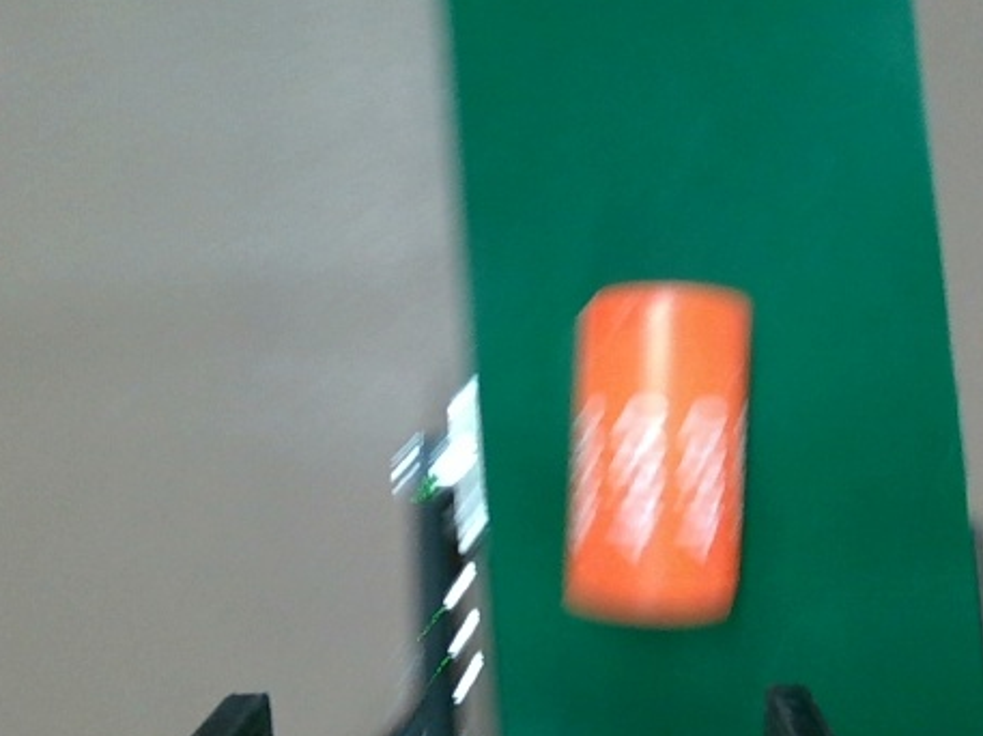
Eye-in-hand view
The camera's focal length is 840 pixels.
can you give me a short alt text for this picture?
a blurry overhead view of a shiny orange object lying on a green strip beside a plain grey surface.
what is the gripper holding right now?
nothing, it looks empty
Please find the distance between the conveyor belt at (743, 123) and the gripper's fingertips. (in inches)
7.4 inches
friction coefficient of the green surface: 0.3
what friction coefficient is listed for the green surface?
the green surface's friction coefficient is listed as 0.3.
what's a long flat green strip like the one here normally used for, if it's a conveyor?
a conveyor is normally used to carry items along from one place to another.
